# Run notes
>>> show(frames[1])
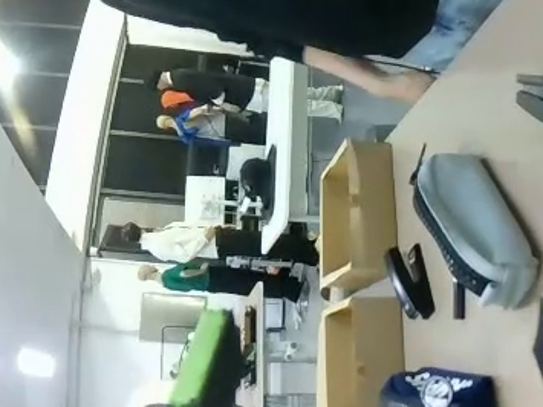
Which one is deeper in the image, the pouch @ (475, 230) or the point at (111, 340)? The point at (111, 340)
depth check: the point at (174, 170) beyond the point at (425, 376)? Yes
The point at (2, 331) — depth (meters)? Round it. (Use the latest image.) 3.7 m
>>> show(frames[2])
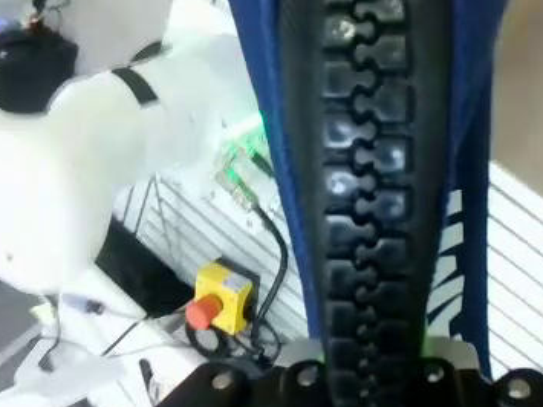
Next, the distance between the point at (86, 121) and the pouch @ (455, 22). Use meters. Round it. 0.4 m
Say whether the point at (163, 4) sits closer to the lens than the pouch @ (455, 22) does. No
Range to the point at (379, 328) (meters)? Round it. 0.1 m
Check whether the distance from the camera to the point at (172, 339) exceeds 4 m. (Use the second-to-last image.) Yes
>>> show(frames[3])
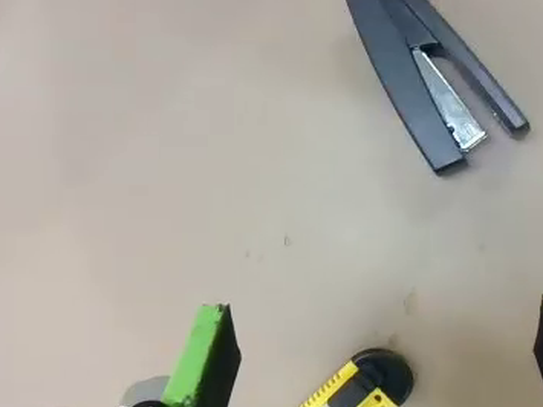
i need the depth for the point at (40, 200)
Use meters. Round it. 0.4 m
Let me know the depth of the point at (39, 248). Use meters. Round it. 0.4 m
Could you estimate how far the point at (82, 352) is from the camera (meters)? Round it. 0.4 m
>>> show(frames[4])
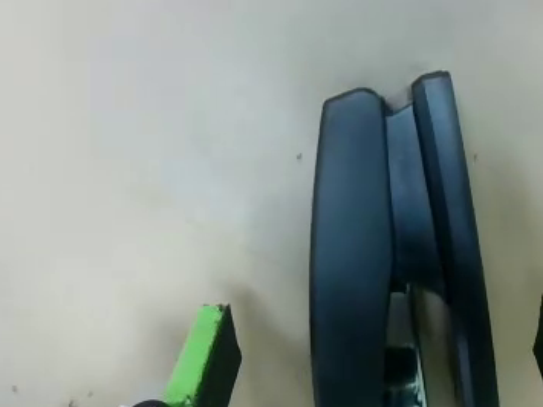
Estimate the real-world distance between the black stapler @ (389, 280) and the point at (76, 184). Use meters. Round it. 0.1 m
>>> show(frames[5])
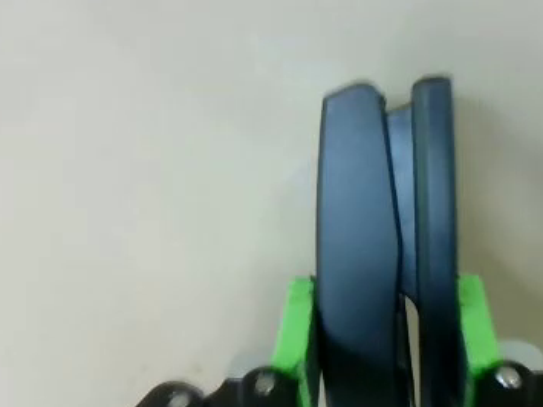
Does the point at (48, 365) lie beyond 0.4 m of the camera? No
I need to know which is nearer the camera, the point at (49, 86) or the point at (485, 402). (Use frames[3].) The point at (485, 402)
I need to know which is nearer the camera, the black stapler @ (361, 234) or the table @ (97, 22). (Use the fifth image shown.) The black stapler
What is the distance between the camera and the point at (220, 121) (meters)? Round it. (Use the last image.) 0.2 m
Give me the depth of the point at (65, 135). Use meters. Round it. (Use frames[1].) 6.6 m
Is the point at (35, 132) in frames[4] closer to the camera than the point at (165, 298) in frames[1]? Yes
